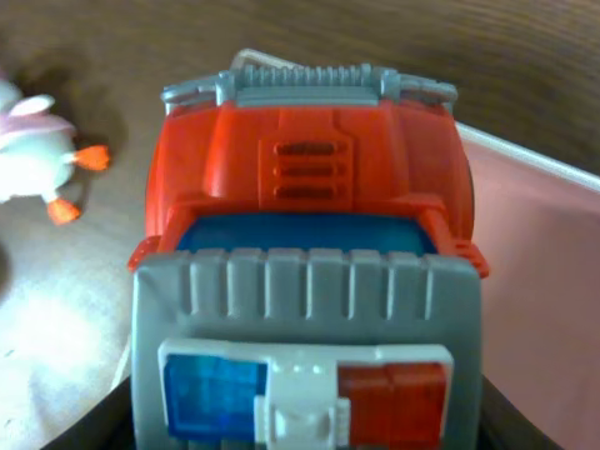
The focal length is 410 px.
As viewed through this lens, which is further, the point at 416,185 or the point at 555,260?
the point at 555,260

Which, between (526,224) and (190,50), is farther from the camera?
(190,50)

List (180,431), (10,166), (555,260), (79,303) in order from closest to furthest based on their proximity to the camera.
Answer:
1. (180,431)
2. (555,260)
3. (10,166)
4. (79,303)

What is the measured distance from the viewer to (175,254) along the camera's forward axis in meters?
0.062

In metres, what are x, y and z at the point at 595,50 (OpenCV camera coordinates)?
(0.146, -0.086, 0.204)

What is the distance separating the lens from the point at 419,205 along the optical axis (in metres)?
0.070

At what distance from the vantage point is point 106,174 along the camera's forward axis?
28.0 cm

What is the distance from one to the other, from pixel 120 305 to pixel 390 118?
263mm

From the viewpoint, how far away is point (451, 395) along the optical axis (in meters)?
0.062

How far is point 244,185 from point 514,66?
203 mm

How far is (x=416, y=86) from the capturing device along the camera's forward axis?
0.254ft

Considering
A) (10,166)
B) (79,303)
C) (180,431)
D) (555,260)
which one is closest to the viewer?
(180,431)

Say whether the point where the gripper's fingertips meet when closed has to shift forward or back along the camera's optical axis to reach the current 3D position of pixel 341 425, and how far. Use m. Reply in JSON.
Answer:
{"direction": "back", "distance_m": 0.037}

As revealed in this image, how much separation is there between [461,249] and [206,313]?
0.045 metres

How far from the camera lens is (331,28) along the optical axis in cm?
23.7

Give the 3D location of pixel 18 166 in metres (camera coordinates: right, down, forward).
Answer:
(-0.179, -0.037, 0.250)

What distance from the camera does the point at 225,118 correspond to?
0.070 m

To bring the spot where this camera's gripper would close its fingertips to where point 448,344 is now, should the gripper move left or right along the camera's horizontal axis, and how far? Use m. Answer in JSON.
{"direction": "right", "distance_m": 0.026}

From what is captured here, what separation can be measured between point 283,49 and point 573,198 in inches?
7.00

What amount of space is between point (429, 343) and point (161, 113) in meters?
0.252

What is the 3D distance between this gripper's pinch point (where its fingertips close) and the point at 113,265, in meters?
0.225

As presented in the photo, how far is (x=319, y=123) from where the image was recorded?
0.069 m

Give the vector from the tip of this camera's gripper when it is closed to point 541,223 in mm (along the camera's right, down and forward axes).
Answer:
(126, -35, 114)

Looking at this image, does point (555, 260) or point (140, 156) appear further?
point (140, 156)

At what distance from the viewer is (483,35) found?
216 mm

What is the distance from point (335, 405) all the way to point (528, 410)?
20.9cm

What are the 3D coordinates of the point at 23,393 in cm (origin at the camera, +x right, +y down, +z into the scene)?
(-21.6, 13.1, 30.6)
